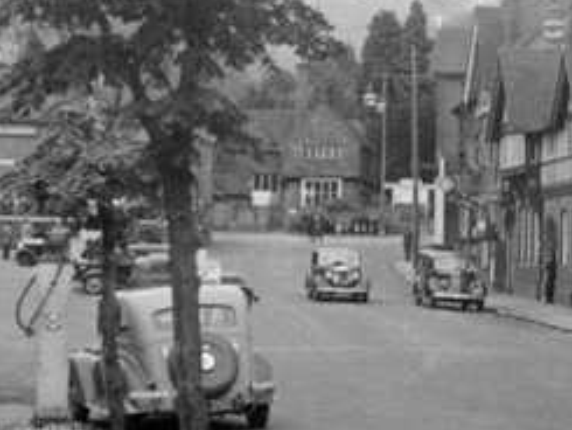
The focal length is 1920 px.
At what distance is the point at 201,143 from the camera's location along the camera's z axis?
16822 mm

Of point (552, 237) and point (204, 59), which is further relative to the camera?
point (552, 237)

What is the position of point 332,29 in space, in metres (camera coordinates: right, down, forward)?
(0.39, -1.57, 16.30)

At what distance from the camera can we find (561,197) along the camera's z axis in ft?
223

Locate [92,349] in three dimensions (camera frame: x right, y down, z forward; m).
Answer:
(-2.67, 1.85, 26.93)

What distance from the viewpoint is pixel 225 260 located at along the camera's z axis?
80.3 meters

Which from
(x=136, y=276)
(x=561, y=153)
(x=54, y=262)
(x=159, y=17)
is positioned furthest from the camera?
(x=561, y=153)

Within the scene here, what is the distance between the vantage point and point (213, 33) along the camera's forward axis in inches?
623

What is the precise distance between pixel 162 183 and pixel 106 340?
593cm

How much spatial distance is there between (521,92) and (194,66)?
59.5m

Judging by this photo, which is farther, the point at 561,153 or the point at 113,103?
the point at 561,153

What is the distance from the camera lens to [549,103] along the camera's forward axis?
7220cm

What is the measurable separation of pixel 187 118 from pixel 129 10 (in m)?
1.06

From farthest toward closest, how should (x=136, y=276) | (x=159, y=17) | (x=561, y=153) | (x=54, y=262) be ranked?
(x=561, y=153) > (x=136, y=276) > (x=54, y=262) > (x=159, y=17)

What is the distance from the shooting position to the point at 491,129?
7929 cm

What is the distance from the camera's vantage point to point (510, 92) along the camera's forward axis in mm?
74372

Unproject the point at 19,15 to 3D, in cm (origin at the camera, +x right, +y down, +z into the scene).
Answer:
(-217, -163, 1597)

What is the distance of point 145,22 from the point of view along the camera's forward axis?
1585cm

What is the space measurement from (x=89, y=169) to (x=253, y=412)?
6398 mm

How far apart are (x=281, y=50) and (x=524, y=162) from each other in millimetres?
58285

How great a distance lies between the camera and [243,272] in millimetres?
74489

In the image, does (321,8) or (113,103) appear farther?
(113,103)

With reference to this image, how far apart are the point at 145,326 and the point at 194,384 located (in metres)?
9.83
